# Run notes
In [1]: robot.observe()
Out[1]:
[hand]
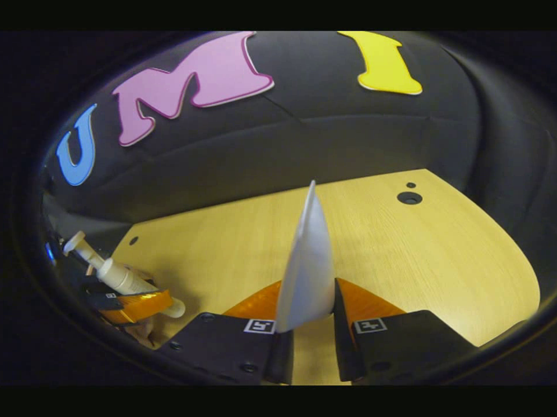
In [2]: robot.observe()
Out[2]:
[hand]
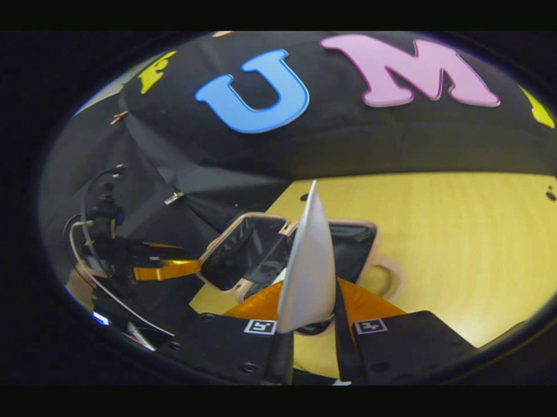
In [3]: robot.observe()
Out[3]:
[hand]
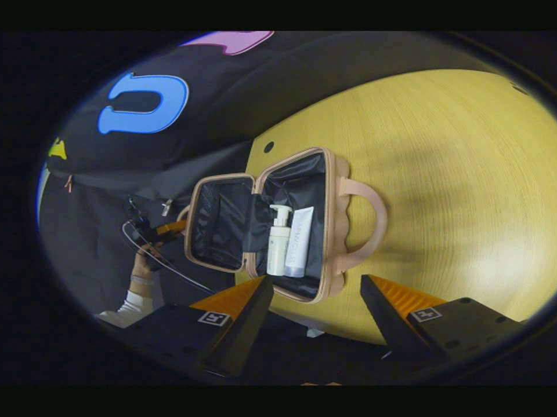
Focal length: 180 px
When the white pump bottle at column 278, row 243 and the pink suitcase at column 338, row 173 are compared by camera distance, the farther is the white pump bottle.
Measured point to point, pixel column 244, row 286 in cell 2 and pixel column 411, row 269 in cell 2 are 0.37 metres apart.
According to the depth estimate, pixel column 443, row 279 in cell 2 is 0.19 metres from the camera.
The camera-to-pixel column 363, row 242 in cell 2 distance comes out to 0.33 metres.
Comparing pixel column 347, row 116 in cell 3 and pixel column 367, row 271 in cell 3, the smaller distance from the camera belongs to pixel column 367, row 271 in cell 3.
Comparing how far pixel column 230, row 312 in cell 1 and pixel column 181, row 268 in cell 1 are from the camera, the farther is pixel column 181, row 268 in cell 1.
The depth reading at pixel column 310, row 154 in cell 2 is 0.57 metres.
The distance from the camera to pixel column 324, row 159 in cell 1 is 0.41 metres.
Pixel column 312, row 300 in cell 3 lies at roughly 0.26 metres from the camera.
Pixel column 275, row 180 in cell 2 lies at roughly 0.72 metres from the camera.
